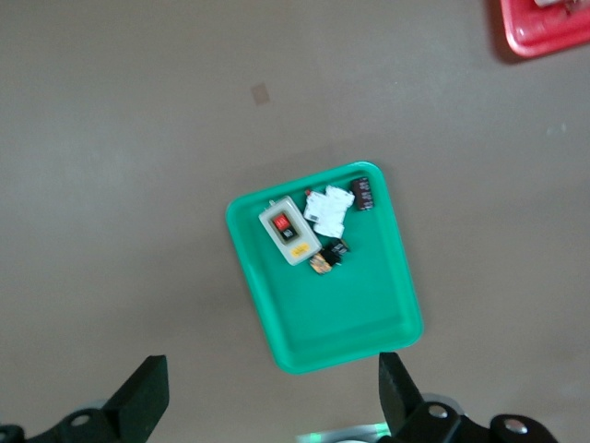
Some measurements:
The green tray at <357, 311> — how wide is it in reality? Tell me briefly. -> Somewhere near 0.263 m.
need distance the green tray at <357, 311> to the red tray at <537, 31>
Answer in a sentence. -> They're about 0.521 m apart.
